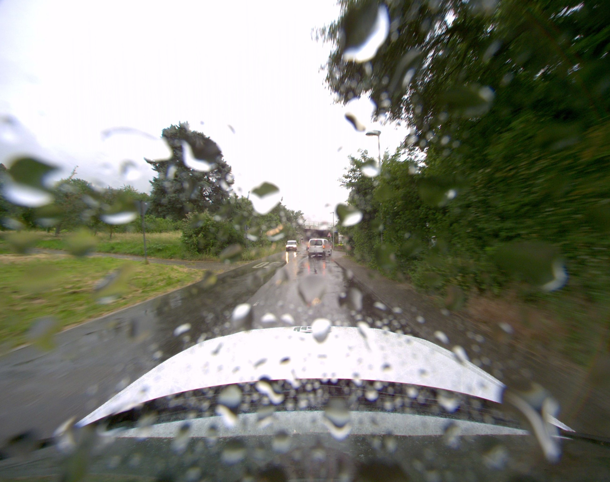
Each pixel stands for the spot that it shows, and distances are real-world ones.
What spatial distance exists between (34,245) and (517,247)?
31.6 metres

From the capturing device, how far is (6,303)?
4.75m

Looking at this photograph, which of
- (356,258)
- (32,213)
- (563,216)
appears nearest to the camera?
(563,216)

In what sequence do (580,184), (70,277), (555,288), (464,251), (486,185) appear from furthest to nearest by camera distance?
1. (70,277)
2. (464,251)
3. (486,185)
4. (555,288)
5. (580,184)

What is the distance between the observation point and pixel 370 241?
1206 cm

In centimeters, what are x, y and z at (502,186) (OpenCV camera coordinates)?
(350, -96, 413)

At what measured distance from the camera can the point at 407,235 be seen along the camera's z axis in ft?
23.7

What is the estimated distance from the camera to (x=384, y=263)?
953 cm

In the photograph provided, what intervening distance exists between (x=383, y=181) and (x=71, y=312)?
27.9 feet

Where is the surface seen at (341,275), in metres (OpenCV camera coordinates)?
(1.42, 1.55, 10.00)

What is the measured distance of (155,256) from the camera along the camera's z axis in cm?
1680

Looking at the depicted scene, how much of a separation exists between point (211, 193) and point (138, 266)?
17.5 m

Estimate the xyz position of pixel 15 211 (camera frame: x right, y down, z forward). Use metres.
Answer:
(-31.69, -2.99, 24.59)

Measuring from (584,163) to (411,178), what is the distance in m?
4.04

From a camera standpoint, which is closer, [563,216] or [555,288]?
[563,216]

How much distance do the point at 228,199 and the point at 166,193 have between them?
29.8ft

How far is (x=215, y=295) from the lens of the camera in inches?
720

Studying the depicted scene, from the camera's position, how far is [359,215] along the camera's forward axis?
12850mm

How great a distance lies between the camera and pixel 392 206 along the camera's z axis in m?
8.46

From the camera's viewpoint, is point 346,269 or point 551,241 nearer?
point 551,241

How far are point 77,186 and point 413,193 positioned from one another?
32.1 metres

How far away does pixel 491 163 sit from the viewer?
4017mm

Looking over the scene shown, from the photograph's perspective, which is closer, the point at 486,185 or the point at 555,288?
the point at 555,288
